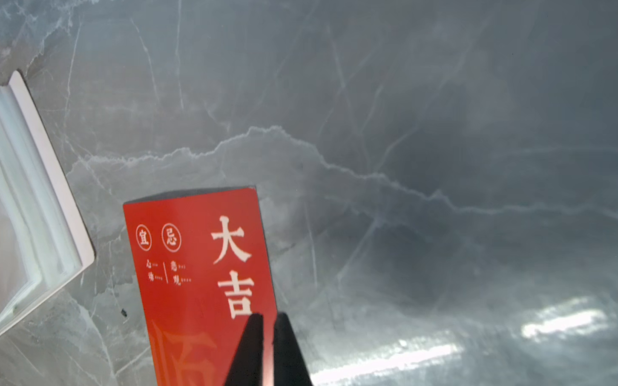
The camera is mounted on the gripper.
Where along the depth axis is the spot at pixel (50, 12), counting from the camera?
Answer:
~15.3 centimeters
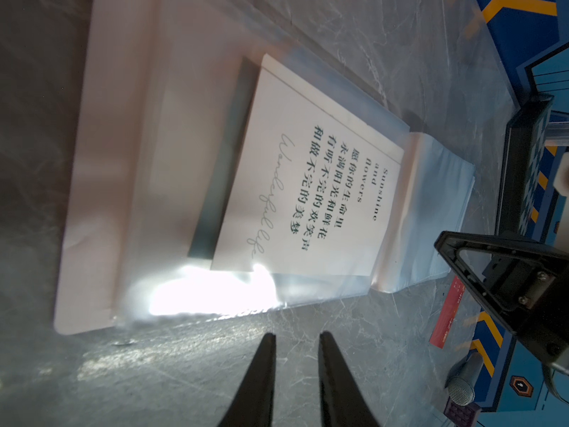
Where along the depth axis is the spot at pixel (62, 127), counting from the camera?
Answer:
~9.4 centimeters
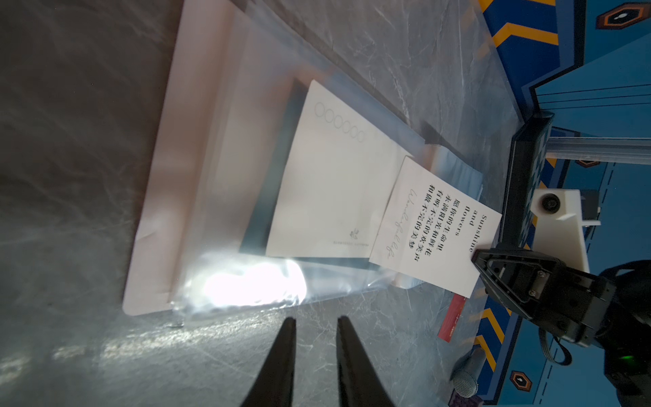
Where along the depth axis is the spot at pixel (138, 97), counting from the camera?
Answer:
~9.5 centimeters
